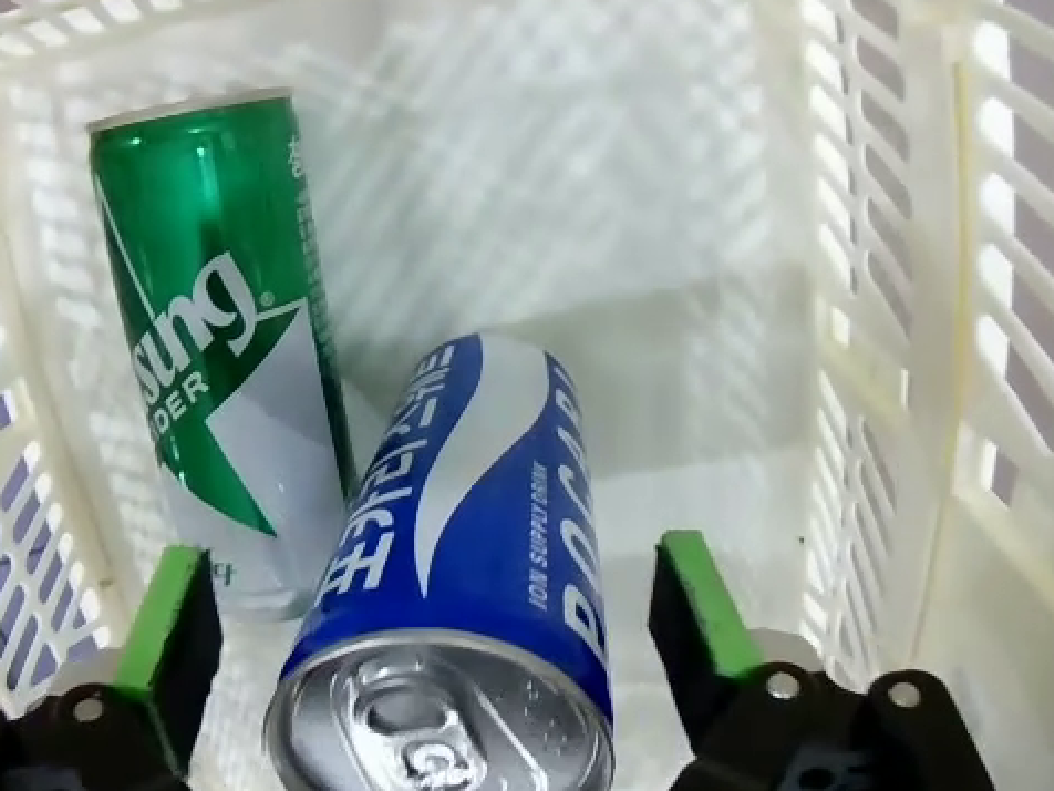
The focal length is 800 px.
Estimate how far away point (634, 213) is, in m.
0.205
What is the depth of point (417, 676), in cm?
10.3
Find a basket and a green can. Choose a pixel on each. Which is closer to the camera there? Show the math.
Basket: at (1037, 238), depth: about 9.0 cm
Green can: at (218, 326), depth: about 17.6 cm
Depths: 9.0 < 17.6
Closer to the camera: basket
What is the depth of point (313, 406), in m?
0.195
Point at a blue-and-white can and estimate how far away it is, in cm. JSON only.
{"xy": [470, 528], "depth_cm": 12.5}
